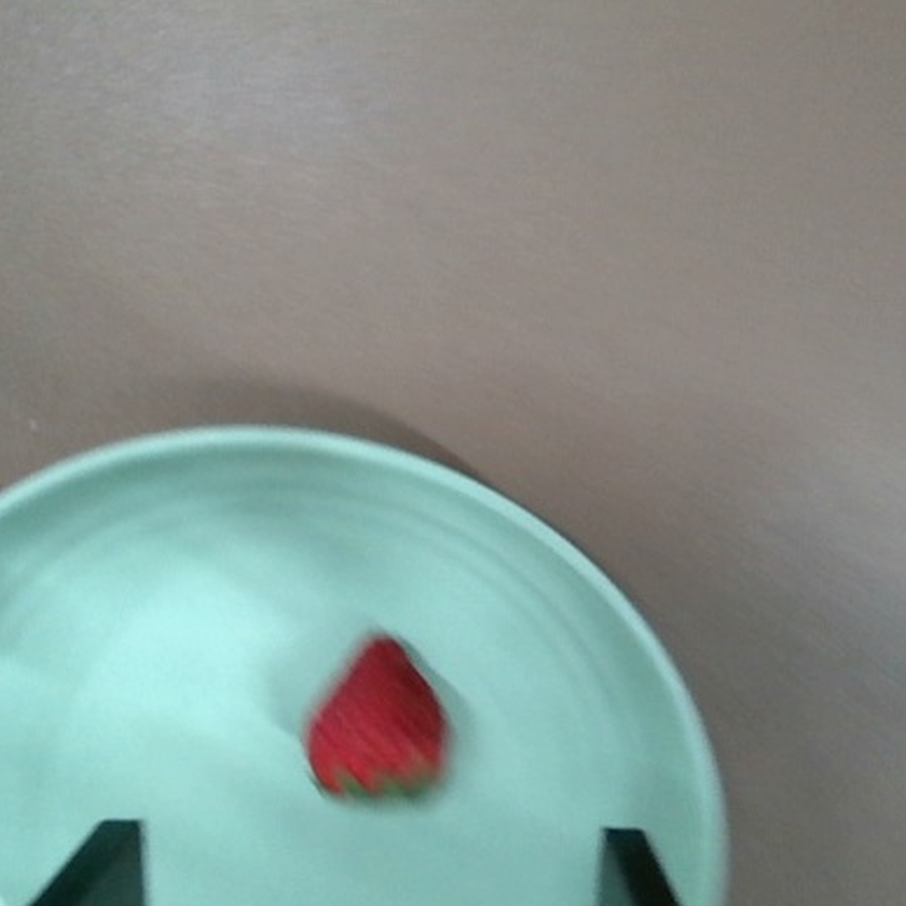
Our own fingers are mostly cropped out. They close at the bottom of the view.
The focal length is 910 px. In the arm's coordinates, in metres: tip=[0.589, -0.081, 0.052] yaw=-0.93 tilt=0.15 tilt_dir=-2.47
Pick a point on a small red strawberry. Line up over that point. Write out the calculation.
Small red strawberry: pixel (378, 736)
Going straight down, the gripper lands at: (379, 806)
Offset right in the picture ≈ 0.000 m
Offset up in the picture ≈ 0.015 m
Picture right, in the arm's axes = (cos(yaw), sin(yaw)) = (cos(-0.93), sin(-0.93)) = (0.598, -0.802)
Picture up, in the arm's axes = (-sin(yaw), cos(yaw)) = (0.802, 0.598)
Move = offset right × picture right + offset up × picture up = 0.000 × (0.598, -0.802) + 0.015 × (0.802, 0.598) = (0.012, 0.009) m
New position = tip + move = (0.589, -0.081) + (0.012, 0.009) = (0.601, -0.072) m
Distance to move = √(0.012² + 0.009²) = 0.015 m
Already lined up (within 0.02 m)? 0.015 < 0.02, so yes
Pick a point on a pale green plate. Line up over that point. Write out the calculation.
Pale green plate: pixel (122, 640)
Going straight down, the gripper lands at: (379, 806)
Offset right in the picture ≈ -0.058 m
Offset up in the picture ≈ 0.031 m
Picture right, in the arm's axes = (cos(yaw), sin(yaw)) = (cos(-0.93), sin(-0.93)) = (0.598, -0.802)
Picture up, in the arm's axes = (-sin(yaw), cos(yaw)) = (0.802, 0.598)
Move = offset right × picture right + offset up × picture up = -0.058 × (0.598, -0.802) + 0.031 × (0.802, 0.598) = (-0.010, 0.065) m
New position = tip + move = (0.589, -0.081) + (-0.010, 0.065) = (0.579, -0.016) m
Distance to move = √((-0.010)² + 0.065²) = 0.066 m
Already lined up (within 0.02 m)? 0.066 ≥ 0.02, so no
